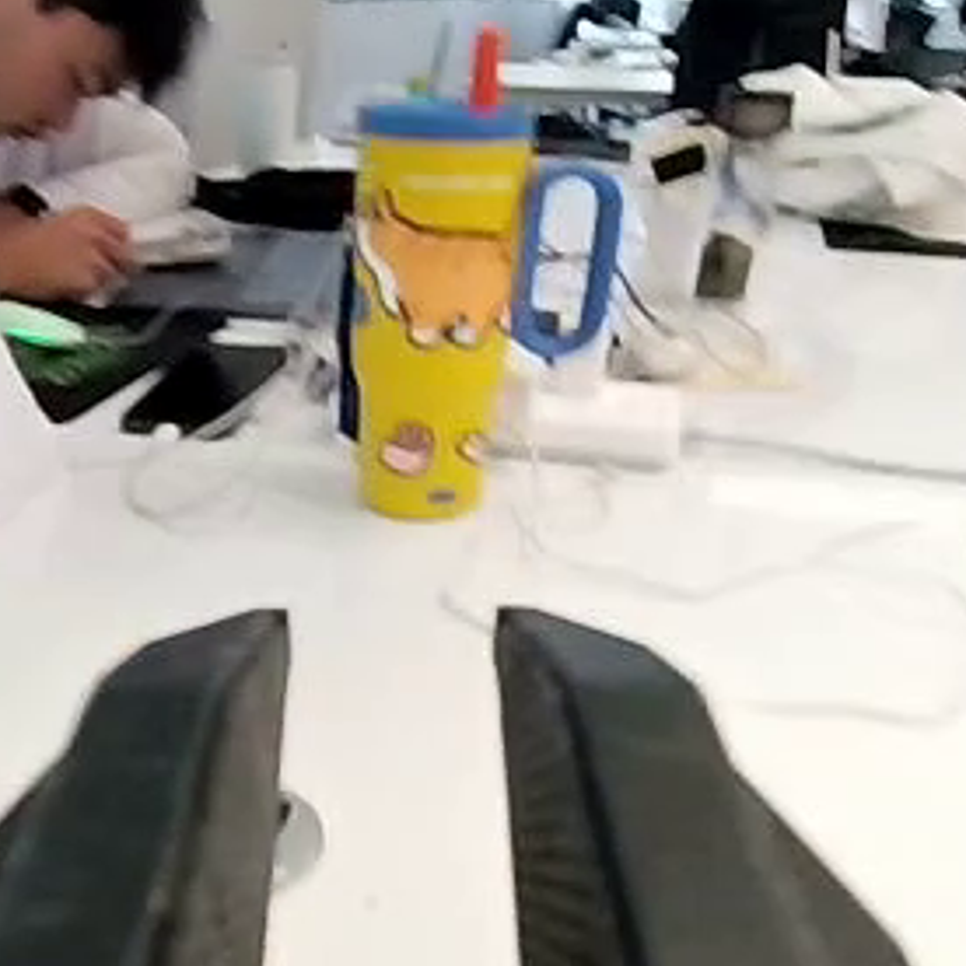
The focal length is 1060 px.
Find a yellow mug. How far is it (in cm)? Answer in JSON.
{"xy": [449, 187], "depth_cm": 49.2}
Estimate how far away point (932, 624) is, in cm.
49.3
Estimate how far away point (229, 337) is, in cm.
89.0
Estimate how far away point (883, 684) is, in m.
0.449
